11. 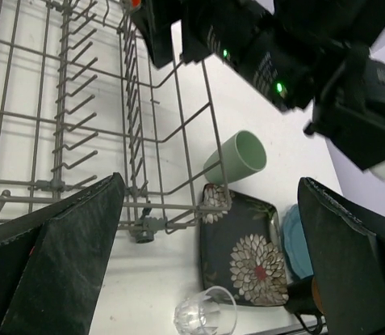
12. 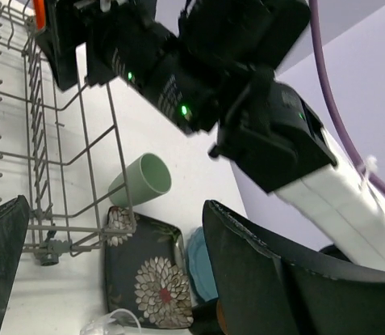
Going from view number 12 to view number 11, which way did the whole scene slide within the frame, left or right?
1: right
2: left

1

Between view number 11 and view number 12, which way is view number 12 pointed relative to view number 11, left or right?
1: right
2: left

1

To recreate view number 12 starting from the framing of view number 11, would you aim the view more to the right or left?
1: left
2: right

2

